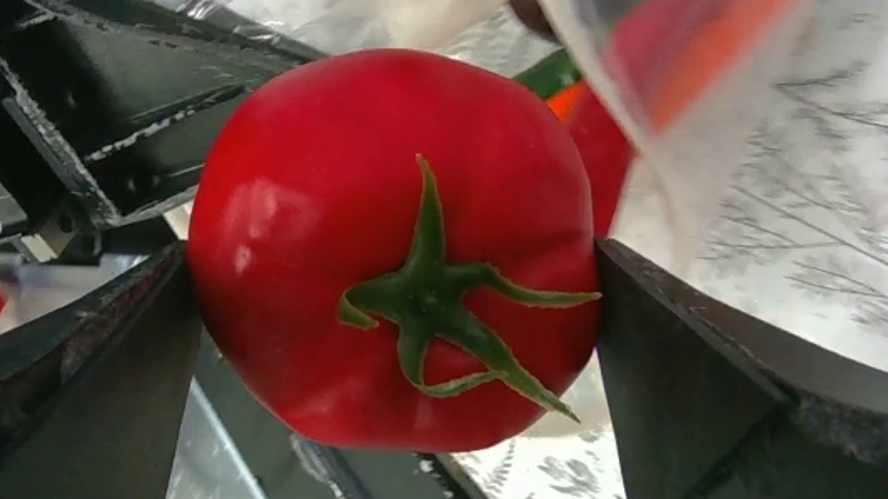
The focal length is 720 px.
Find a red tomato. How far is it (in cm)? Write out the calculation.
Position in the image: (317, 199)
Edge pixels: (189, 251), (591, 251)
Span in the image = 591 - 189 = 402 px
Real span ≈ 7.0 cm
Distance from the camera = focal length * real span / span in the image = 720 * 7.0 / 402 = 12.5 cm
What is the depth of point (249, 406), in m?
0.51
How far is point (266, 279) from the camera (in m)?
0.12
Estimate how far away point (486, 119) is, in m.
0.12
